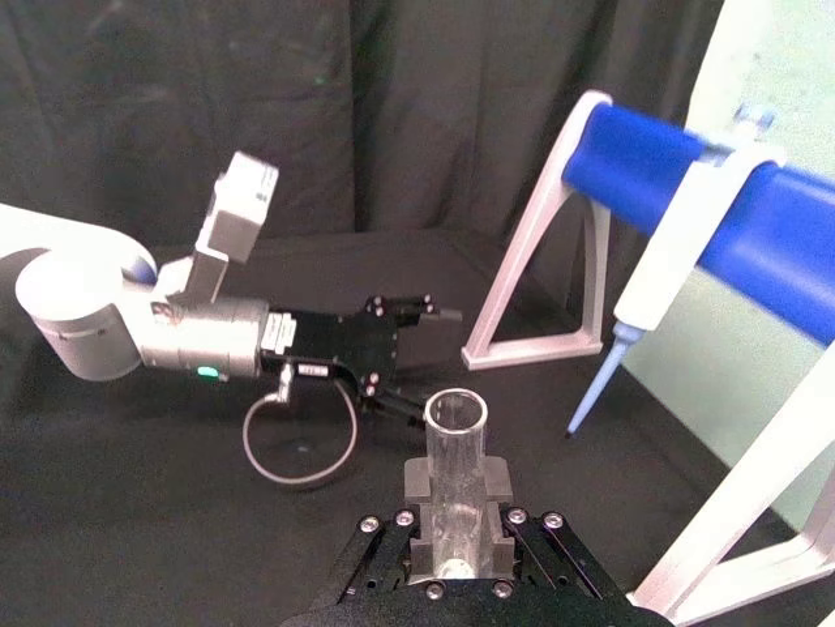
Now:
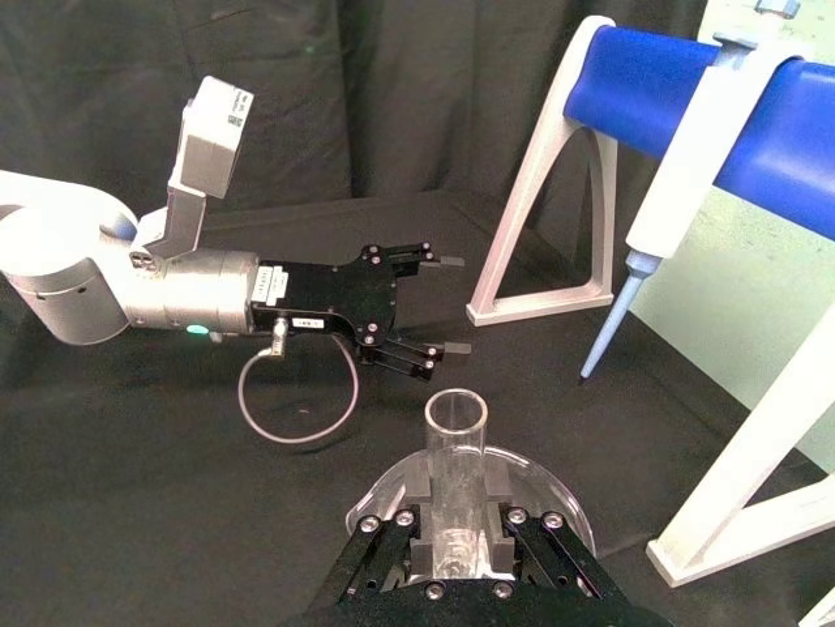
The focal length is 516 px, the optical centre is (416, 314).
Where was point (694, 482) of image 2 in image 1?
[672, 536]
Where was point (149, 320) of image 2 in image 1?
[162, 361]
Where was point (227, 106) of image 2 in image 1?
[256, 183]
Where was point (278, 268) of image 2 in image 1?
[287, 315]
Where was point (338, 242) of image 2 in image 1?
[340, 277]
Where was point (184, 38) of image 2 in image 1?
[204, 78]
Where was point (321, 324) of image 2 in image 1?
[325, 371]
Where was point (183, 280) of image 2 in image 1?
[197, 325]
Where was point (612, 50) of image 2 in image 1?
[608, 127]
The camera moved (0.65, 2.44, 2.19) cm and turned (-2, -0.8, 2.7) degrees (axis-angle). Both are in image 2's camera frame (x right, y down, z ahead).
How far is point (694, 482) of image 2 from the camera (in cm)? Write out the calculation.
Same point in image 1: (672, 536)
Lens distortion: small
With the camera's turn undone = (672, 536) rotated by (2, 0.8, -2.7) degrees = (687, 504)
Parallax in y = 504 − 482 = 22 px
Pixels from centre = 504 − 314 = 190 px
Depth = (focal length × move down − pixels from centre × move ahead) / parallax = (516 × 2.44 − 190 × 2.19) / 22 = (1259.04 − 416.1) / 22 = 842.94 / 22 = 38.3 cm
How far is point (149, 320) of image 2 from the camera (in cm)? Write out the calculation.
Same point in image 1: (162, 361)
Lens distortion: small
With the camera's turn undone = (162, 361) rotated by (2, 0.8, -2.7) degrees = (174, 354)
Parallax in y = 354 − 320 = 34 px
Pixels from centre = 354 − 314 = 40 px
Depth = (focal length × move down − pixels from centre × move ahead) / parallax = (516 × 2.44 − 40 × 2.19) / 34 = (1259.04 − 87.6) / 34 = 1171.44 / 34 = 34.5 cm
